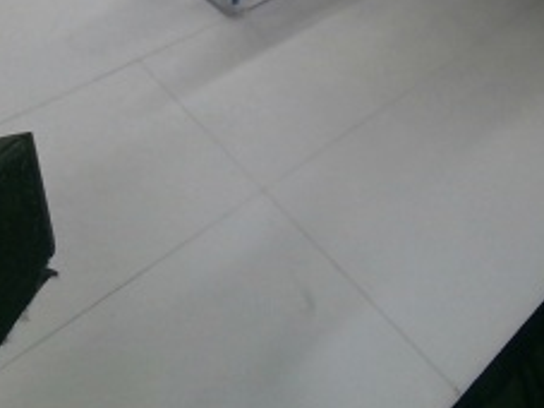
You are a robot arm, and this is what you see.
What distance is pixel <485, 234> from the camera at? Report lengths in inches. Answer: 8.8
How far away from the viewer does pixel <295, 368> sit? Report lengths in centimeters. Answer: 18.1
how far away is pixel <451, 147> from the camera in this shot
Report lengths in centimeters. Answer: 24.6
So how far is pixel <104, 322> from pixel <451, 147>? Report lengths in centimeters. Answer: 17.2
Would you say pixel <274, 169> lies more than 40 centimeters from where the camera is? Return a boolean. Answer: False
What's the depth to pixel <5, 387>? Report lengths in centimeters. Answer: 16.5
